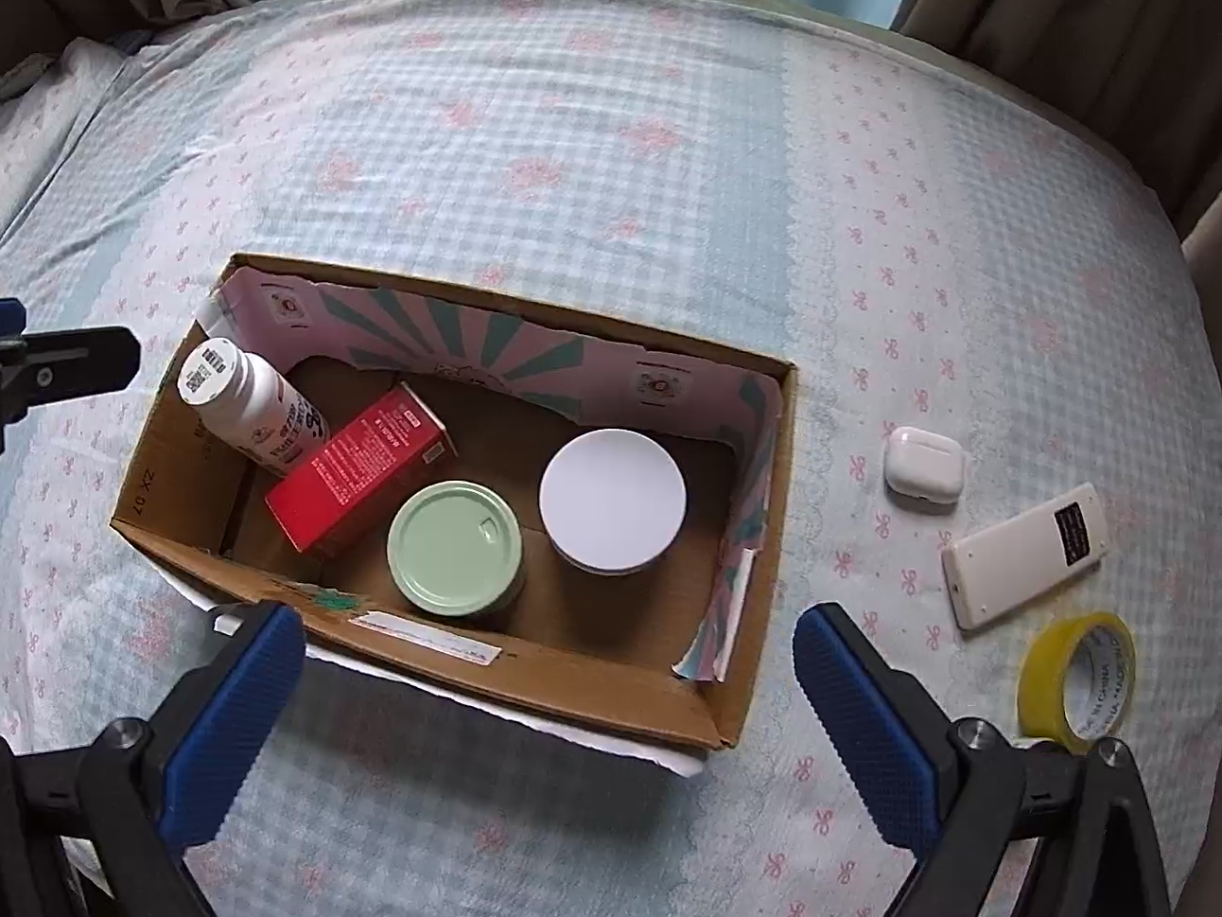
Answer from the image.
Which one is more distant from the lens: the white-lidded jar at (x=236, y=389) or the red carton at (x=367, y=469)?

The red carton

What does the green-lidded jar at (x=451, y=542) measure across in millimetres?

69 mm

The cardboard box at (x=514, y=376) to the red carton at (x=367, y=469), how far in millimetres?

95 mm

